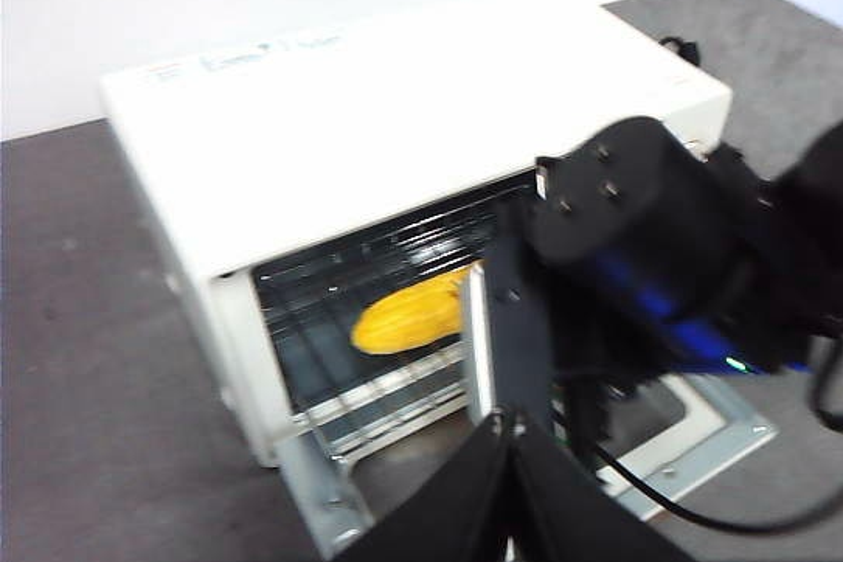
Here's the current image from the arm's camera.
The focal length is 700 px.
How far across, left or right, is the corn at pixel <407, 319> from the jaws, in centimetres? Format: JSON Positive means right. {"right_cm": -6}
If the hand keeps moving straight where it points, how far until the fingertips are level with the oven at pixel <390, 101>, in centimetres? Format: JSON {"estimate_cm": 34}
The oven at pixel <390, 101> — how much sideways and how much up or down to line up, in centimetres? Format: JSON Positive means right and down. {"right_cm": -7, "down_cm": -3}
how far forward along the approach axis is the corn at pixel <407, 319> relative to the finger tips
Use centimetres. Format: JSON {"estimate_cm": 30}
